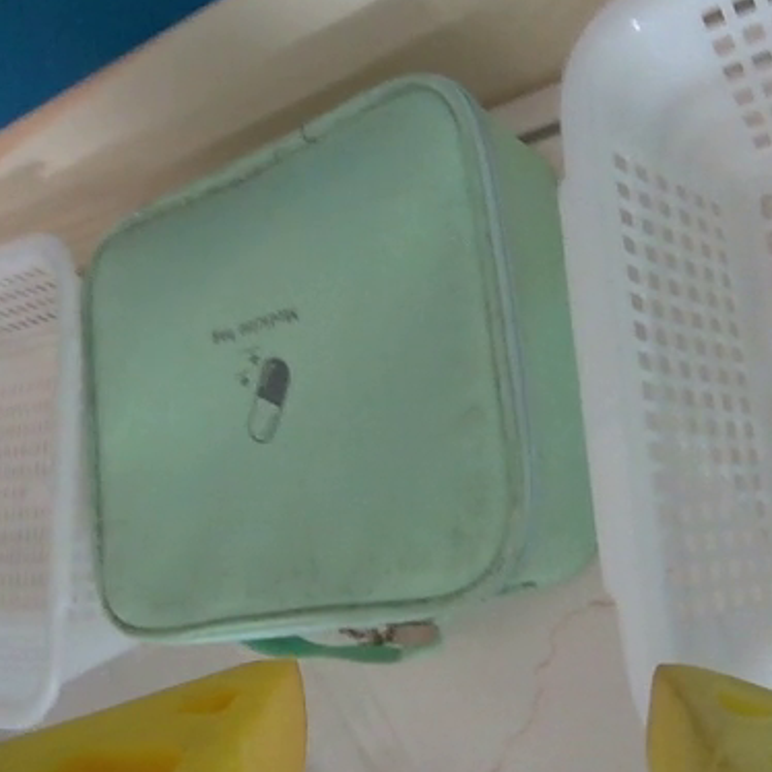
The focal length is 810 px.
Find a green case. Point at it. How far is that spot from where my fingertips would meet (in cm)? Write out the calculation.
Where the fingertips would meet: pixel (478, 700), depth ≈ 9.4 cm
Green case: pixel (325, 368), depth ≈ 35.1 cm
Ahead = object depth − fingertip depth = 35.1 − 9.4 = 25.7 cm
Right of the fingertips ≈ -6.2 cm
Down from the fingertips ≈ -5.2 cm
Total distance = √(ahead² + right² + down²) = √(25.7² + (-6.2)² + (-5.2)²) = 26.9 cm
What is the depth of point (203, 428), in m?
0.388
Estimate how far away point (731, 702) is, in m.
0.080
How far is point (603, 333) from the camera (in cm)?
26.4
